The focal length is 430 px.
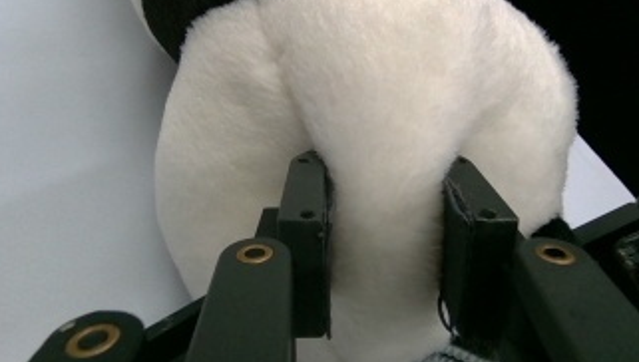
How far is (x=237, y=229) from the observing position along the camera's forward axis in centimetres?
11.3

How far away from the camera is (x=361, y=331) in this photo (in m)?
0.11

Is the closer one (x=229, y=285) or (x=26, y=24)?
(x=229, y=285)

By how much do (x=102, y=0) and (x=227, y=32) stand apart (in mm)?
138

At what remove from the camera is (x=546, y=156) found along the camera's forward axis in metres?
0.13

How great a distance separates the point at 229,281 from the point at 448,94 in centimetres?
7.0

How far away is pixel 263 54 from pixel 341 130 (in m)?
0.03

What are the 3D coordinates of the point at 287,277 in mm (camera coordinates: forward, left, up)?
(66, 5, -14)

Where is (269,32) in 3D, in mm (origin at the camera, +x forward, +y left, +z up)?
(94, 11, 33)

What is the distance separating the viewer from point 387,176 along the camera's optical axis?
0.09 meters

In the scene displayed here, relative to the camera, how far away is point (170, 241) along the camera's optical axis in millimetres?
125

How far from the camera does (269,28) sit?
94mm

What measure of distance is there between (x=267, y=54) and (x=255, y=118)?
0.01 meters

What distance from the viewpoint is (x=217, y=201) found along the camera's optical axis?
11.2cm

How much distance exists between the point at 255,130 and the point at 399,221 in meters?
0.04

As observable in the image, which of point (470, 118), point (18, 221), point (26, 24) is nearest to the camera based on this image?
point (470, 118)

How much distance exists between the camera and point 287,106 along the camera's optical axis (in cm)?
9.7

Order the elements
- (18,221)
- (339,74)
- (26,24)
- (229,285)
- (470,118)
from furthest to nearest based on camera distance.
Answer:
(26,24)
(18,221)
(470,118)
(339,74)
(229,285)

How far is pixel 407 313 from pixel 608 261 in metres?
0.09

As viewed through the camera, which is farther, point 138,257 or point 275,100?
point 138,257

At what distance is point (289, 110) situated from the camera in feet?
0.32

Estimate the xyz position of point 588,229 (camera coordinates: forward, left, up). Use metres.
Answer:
(0.155, -0.100, -0.018)

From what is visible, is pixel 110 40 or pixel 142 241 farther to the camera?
pixel 110 40
